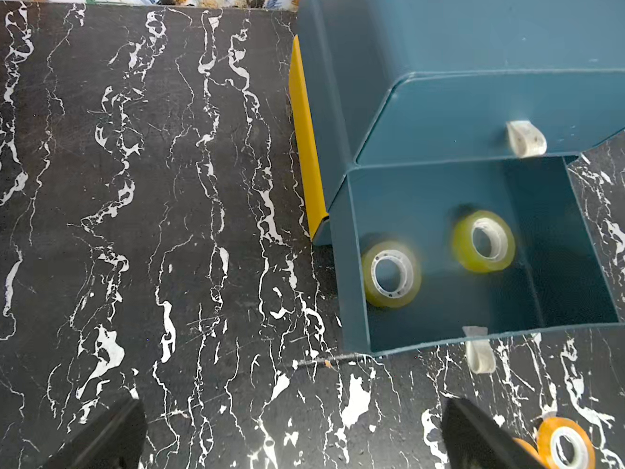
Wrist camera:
Operator: How wide does the yellow-green tape roll at (x=482, y=221) measure?
[1] 0.051 metres
[2] 0.034 metres
Robot: [1]
